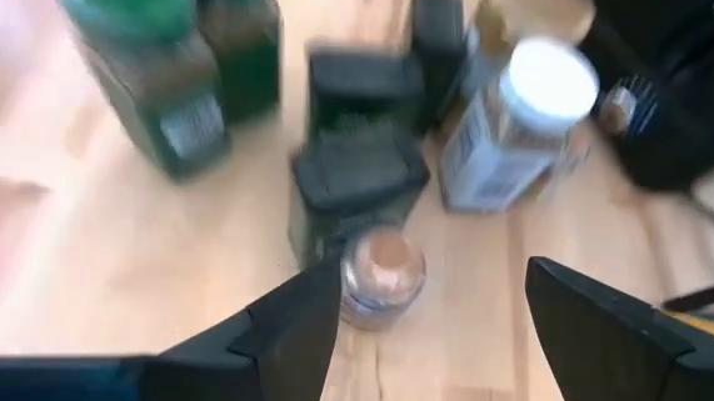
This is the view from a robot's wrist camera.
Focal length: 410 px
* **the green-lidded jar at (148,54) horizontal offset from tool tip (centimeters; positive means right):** -11.0
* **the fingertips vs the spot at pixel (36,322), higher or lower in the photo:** higher
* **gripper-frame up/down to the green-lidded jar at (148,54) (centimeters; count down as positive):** -5.7
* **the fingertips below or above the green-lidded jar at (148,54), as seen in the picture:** below
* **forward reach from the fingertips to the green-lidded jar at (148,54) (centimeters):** 7.6
